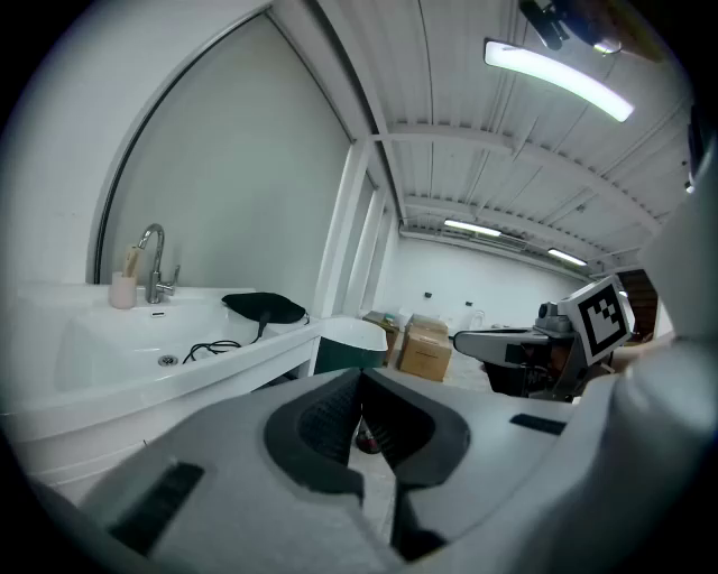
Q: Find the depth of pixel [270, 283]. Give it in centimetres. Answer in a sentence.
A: From the lens, pixel [270, 283] is about 112.9 centimetres away.
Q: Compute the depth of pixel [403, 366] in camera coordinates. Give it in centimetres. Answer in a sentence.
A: The range from the camera to pixel [403, 366] is 208.1 centimetres.
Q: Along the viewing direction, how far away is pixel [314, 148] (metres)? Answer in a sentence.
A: The camera sees pixel [314, 148] at a depth of 1.168 metres.
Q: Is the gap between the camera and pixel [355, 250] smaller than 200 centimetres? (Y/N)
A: N
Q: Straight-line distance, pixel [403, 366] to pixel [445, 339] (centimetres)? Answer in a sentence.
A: A straight line from pixel [403, 366] to pixel [445, 339] would be 68.2 centimetres long.
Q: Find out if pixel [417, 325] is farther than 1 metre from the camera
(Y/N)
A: Y
